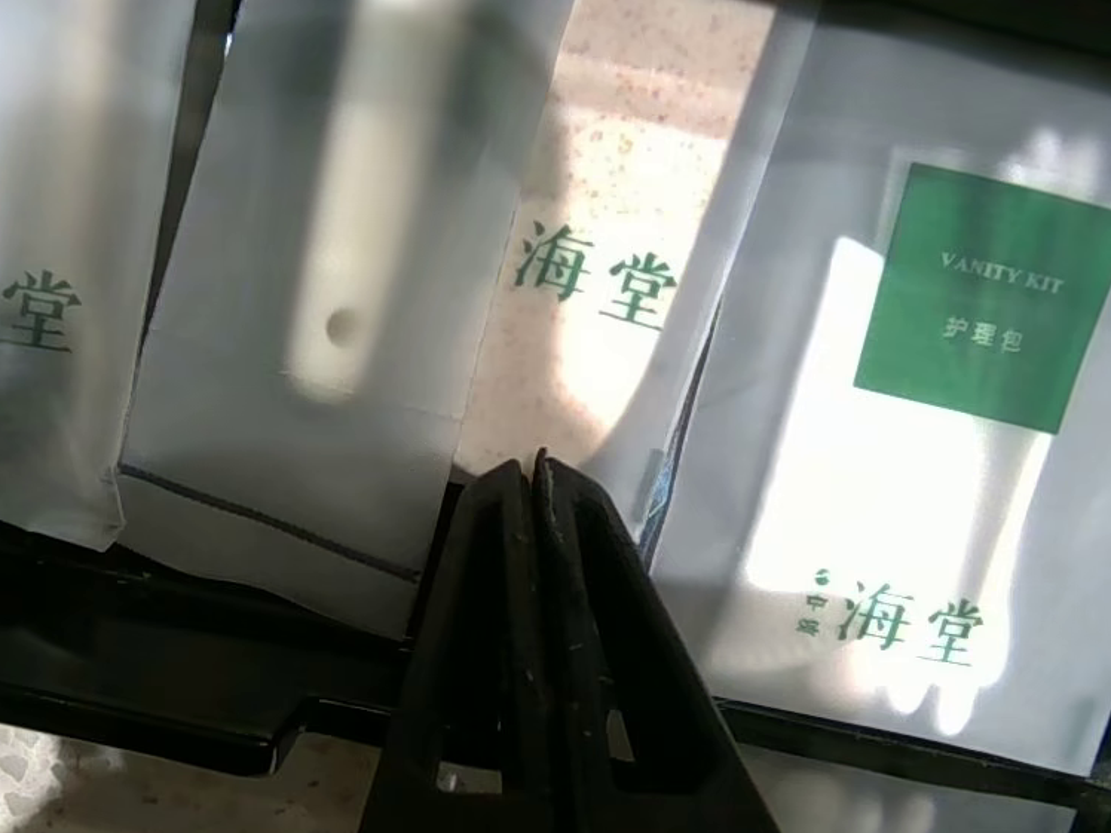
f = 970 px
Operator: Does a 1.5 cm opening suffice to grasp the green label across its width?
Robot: No
